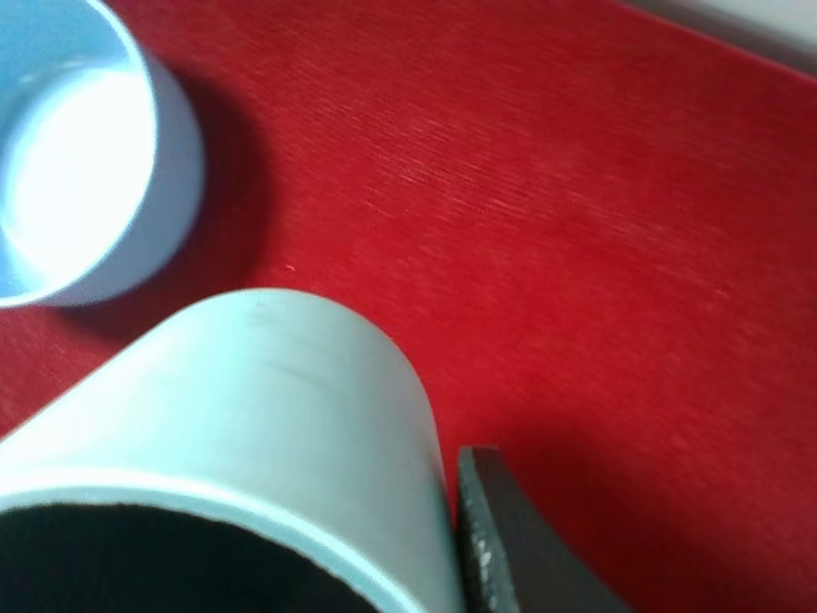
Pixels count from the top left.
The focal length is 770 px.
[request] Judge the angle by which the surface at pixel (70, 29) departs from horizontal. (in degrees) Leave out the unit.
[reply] 82
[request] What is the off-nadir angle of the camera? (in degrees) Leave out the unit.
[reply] 9
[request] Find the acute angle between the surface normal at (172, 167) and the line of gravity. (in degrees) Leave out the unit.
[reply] 86
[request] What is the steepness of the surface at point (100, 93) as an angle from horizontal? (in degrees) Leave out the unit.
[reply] 3
